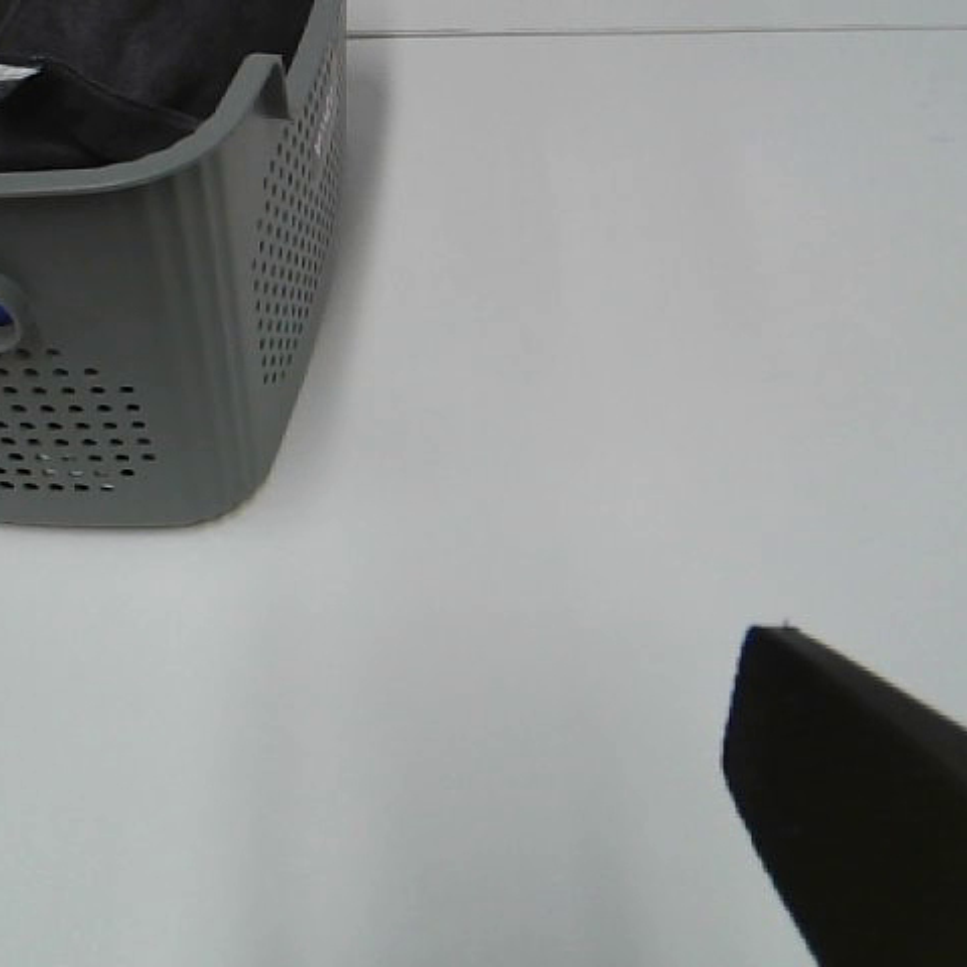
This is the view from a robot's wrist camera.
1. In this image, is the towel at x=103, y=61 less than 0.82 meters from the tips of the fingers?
Yes
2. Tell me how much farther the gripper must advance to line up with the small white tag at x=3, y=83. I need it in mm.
354 millimeters in the pointing direction.
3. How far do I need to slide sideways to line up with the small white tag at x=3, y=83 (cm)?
13.8 centimeters left or so.
